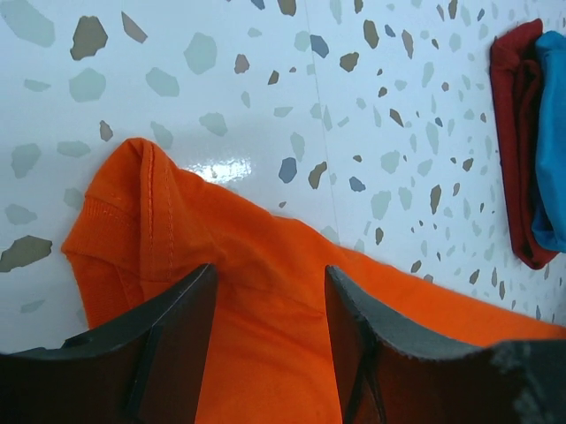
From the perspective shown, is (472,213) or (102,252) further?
(472,213)

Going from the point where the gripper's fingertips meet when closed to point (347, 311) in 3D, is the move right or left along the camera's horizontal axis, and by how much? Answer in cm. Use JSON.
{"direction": "right", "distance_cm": 2.4}

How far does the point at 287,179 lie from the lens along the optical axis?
8.03 inches

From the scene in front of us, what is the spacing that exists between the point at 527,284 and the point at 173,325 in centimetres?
43.5

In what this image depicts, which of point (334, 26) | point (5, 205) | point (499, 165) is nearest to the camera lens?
point (5, 205)

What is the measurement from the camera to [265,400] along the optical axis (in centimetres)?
19.0

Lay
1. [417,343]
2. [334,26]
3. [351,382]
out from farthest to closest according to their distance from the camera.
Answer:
[334,26] → [351,382] → [417,343]

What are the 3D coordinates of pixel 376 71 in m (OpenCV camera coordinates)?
(0.062, -0.102, 0.242)

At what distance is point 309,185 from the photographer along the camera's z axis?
213 millimetres

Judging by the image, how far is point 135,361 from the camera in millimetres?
67

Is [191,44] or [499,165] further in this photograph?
[499,165]

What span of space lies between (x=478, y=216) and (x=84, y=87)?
32.9 centimetres

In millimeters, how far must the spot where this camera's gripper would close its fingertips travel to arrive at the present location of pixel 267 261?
31

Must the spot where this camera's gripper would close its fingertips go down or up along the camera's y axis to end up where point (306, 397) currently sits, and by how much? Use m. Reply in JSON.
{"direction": "down", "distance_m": 0.085}

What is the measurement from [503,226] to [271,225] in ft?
0.957

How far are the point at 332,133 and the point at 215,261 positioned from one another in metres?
0.113

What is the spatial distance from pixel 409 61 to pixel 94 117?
0.224m

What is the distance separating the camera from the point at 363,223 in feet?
0.791

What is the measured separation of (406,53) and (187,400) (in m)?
0.266

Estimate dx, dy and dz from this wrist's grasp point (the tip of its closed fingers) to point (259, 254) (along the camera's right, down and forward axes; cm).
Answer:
(-0.7, -0.4, 2.9)

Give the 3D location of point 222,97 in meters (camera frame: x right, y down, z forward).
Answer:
(-0.035, -0.061, 0.179)

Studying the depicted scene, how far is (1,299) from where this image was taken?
0.432ft

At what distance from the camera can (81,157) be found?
0.145m

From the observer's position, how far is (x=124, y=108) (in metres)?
0.153

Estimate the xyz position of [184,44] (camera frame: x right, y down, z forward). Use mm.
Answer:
(-51, -83, 167)

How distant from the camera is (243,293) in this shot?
0.583 ft

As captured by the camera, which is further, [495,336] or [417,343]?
[495,336]
